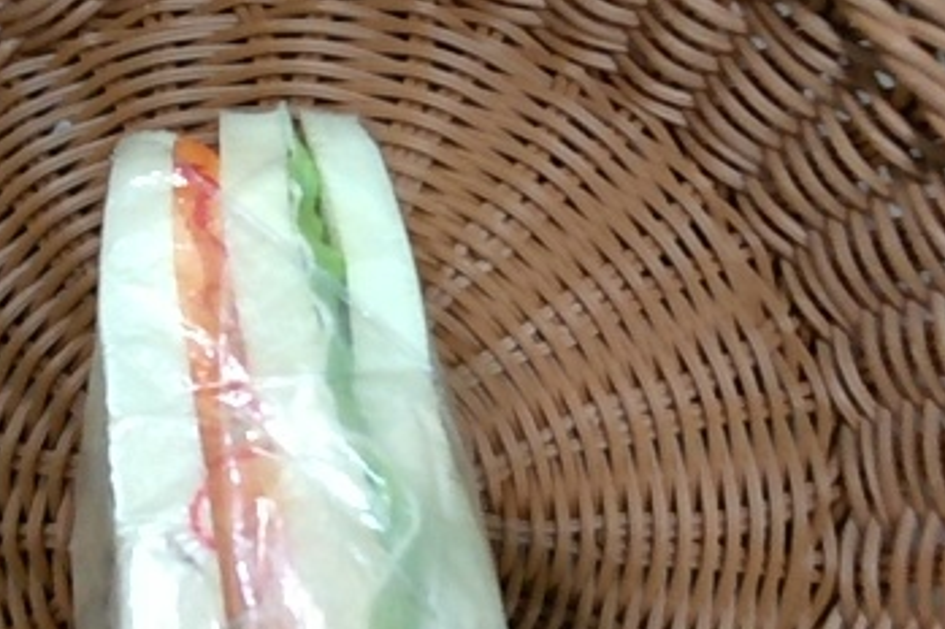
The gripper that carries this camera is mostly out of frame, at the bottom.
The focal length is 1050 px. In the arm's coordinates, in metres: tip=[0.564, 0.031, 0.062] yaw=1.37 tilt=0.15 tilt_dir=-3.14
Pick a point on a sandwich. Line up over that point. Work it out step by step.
Sandwich: at (291, 557)
Where the gripper would land: (323, 609)
Error right in the image ≈ 0.000 m
Error up in the image ≈ 0.018 m
Image right, in the arm's axes = (cos(yaw), sin(yaw)) = (cos(1.37), sin(1.37)) = (0.199, 0.980)
Image up, in the arm's axes = (-sin(yaw), cos(yaw)) = (-0.980, 0.199)
Move = error right × image right + error up × image up = 0.000 × (0.199, 0.980) + 0.018 × (-0.980, 0.199) = (-0.018, 0.004) m
Target = tip + move = (0.564, 0.031) + (-0.018, 0.004) = (0.546, 0.035) m
Distance to move = √((-0.018)² + 0.004²) = 0.018 m
Lined up already (within 0.02 m)? 0.018 < 0.02, so yes
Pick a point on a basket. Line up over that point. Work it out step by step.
Basket: at (800, 288)
Where the gripper would land: (323, 609)
Error right in the image ≈ 0.091 m
Error up in the image ≈ 0.047 m
Image right, in the arm's axes = (cos(yaw), sin(yaw)) = (cos(1.37), sin(1.37)) = (0.199, 0.980)
Image up, in the arm's axes = (-sin(yaw), cos(yaw)) = (-0.980, 0.199)
Move = error right × image right + error up × image up = 0.091 × (0.199, 0.980) + 0.047 × (-0.980, 0.199) = (-0.028, 0.099) m
Target = tip + move = (0.564, 0.031) + (-0.028, 0.099) = (0.536, 0.130) m
Distance to move = √((-0.028)² + 0.099²) = 0.103 m
Lined up already (within 0.02 m)? 0.103 ≥ 0.02, so no
